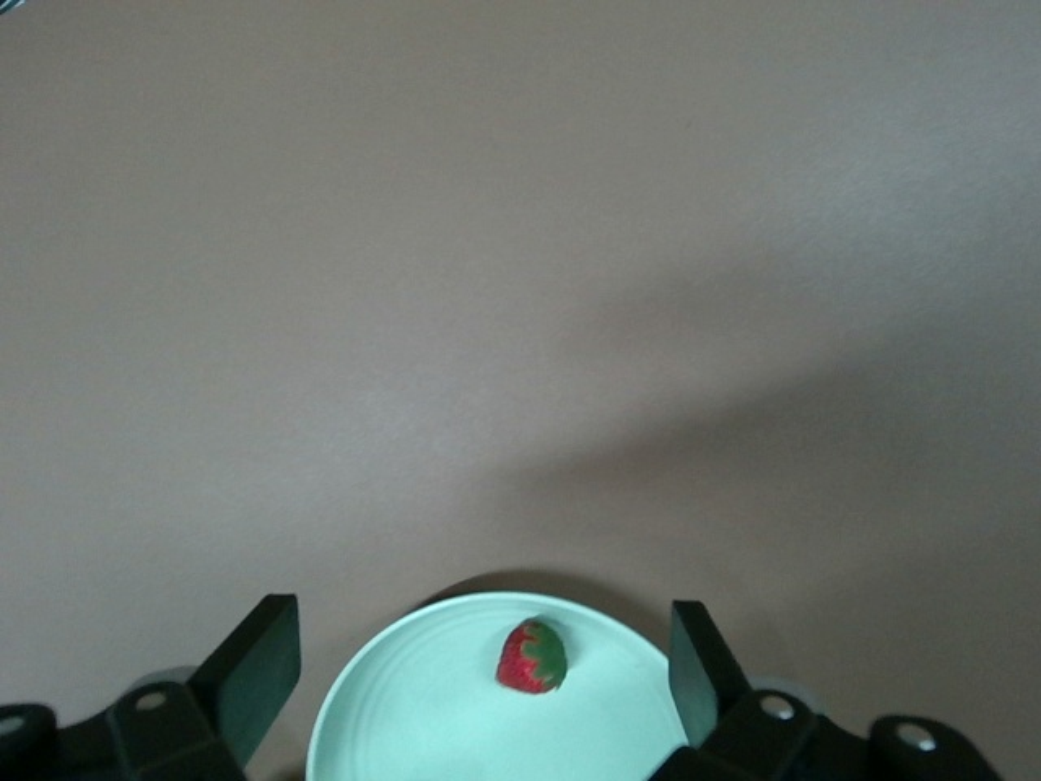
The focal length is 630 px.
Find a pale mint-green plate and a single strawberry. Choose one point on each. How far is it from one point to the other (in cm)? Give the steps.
Pale mint-green plate: at (407, 726), depth ≈ 31.3 cm
Single strawberry: at (534, 656), depth ≈ 27.7 cm
Gap across the image ≈ 8.1 cm
Depth gap = 31.3 - 27.7 = 3.6 cm
Straight-line distance = sqrt(gap across the image^2 + depth gap^2) = sqrt(8.1^2 + 3.6^2) = 8.9 cm
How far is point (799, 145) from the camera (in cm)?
28.4
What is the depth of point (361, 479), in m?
0.31
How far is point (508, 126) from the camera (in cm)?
29.8
